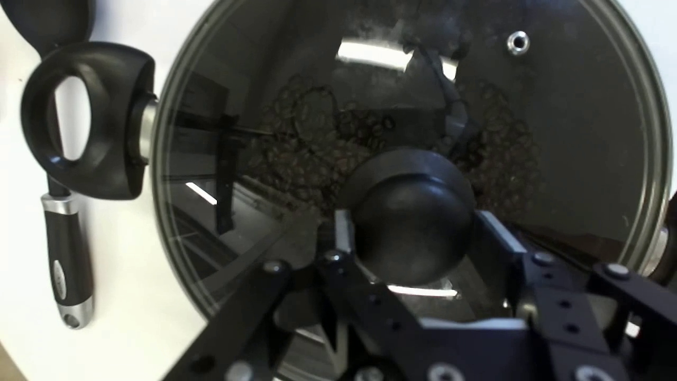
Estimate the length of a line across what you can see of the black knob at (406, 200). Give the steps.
Real size ≈ 5.9 cm
Edge pixels: (387, 151), (437, 280)
Size in the image = √((437 − 387)² + (280 − 151)²) = 138 px
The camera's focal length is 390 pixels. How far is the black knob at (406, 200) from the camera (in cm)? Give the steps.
Depth = focal length × real size / size in the image = 390 × 5.9 / 138 = 16.7 cm
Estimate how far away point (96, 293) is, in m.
0.35
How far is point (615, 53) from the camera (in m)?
0.18
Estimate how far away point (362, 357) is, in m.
0.09
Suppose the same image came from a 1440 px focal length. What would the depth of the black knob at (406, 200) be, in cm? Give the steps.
Depth = focal length × real size / size in the image = 1440 × 5.9 / 138 = 61.6 cm
